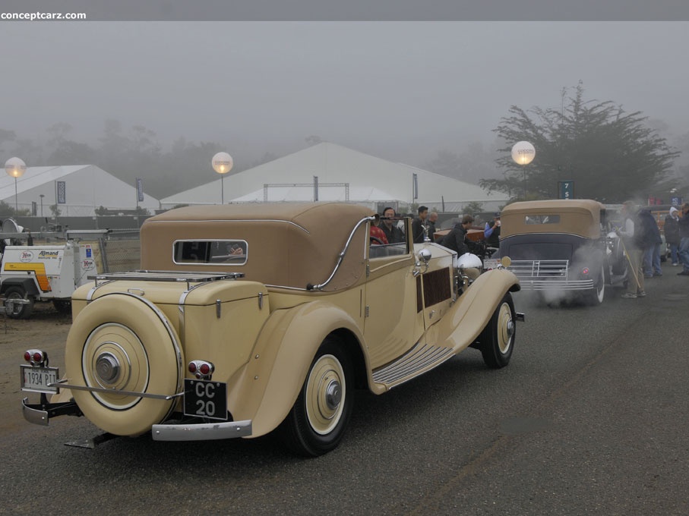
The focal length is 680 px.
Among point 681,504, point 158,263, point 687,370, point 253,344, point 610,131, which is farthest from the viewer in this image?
point 610,131

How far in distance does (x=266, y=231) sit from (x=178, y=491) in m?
1.75

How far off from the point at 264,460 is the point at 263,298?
1.02 meters

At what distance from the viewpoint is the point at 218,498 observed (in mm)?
3701

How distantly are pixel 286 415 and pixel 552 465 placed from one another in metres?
1.63

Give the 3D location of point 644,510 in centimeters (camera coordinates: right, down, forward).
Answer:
(153, 128, 342)

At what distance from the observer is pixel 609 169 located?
124ft

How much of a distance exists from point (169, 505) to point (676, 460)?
9.79ft

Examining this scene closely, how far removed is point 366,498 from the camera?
3.64 m

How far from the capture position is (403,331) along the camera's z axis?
5.80 m

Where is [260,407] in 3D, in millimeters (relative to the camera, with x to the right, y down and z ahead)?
(-485, 863, 3913)

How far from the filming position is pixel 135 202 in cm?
5090

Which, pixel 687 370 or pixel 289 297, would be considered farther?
pixel 687 370

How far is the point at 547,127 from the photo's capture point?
132 ft

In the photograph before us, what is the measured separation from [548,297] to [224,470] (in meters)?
8.41

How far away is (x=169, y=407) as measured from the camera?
385cm

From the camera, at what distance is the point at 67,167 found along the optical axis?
163 ft

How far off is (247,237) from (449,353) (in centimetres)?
214

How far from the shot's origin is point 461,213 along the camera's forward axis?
3473 cm

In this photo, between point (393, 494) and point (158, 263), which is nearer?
point (393, 494)

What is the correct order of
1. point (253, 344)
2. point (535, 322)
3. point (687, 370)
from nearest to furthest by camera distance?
point (253, 344), point (687, 370), point (535, 322)

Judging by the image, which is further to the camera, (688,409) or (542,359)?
(542,359)

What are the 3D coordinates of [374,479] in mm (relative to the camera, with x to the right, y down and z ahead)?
(175, 1281, 3907)
